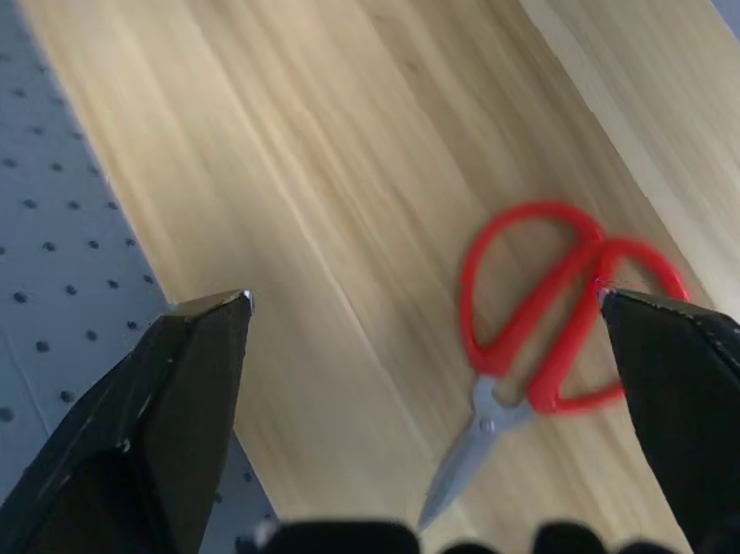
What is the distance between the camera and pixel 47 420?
0.21 meters

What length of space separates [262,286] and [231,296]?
18.2cm

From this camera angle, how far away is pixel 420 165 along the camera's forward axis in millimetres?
236

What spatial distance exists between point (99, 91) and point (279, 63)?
0.12m

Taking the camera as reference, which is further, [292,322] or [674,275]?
[292,322]

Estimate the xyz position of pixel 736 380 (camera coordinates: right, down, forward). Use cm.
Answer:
(4.7, 1.3, 6.6)

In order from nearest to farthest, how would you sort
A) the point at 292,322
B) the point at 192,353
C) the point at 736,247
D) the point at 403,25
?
the point at 192,353 < the point at 736,247 < the point at 403,25 < the point at 292,322

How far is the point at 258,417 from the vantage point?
286 mm

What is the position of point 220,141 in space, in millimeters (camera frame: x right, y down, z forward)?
(-78, -71, 277)

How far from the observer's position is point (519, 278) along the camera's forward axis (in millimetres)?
224

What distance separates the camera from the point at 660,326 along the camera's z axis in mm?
84

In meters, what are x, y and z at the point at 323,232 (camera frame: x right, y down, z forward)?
(-0.023, -0.022, 0.258)

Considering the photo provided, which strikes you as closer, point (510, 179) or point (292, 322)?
point (510, 179)

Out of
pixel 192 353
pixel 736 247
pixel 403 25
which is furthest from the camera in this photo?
pixel 403 25

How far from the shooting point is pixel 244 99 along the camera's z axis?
269 mm

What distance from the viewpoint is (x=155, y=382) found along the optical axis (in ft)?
0.23

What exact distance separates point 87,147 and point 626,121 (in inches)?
11.25

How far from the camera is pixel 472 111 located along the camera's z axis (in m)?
0.23

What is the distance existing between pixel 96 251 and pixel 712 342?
11.01 inches

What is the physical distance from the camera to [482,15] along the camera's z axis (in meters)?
0.22

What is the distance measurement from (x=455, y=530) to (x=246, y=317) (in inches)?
7.79

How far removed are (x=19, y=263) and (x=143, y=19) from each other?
15.0cm
